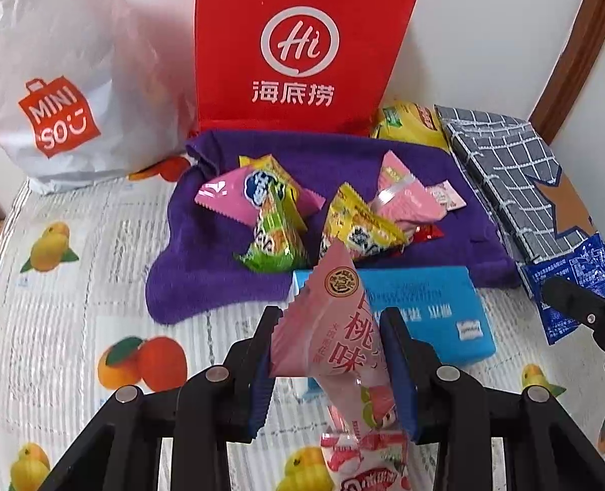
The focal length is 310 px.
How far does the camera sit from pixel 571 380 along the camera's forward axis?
23.4 cm

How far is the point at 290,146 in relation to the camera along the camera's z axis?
0.372m

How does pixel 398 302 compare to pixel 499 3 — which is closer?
pixel 398 302

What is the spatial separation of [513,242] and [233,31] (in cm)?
40.8

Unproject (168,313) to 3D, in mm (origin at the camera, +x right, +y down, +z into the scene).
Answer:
(-112, 56, 236)

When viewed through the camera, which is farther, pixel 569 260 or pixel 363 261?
pixel 363 261

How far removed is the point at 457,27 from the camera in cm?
36.7

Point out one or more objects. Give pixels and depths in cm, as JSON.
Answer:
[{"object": "pink peach snack packet", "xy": [331, 330], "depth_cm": 9.7}, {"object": "table cover", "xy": [69, 289], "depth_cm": 23.9}, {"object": "blue tissue pack", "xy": [437, 314], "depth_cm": 21.2}]

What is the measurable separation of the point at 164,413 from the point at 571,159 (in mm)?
778

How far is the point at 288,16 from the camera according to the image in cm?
25.1

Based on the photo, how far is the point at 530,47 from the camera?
387 mm

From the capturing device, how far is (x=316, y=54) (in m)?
0.290

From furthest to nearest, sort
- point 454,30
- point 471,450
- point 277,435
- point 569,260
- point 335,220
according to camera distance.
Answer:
point 454,30 > point 335,220 > point 277,435 > point 569,260 > point 471,450

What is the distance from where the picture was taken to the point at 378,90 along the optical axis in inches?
13.04

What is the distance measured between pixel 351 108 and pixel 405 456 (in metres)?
0.365

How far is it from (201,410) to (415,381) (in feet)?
0.176

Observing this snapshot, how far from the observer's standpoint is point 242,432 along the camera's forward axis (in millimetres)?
65

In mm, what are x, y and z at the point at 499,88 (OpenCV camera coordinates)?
(388, -316, 468)
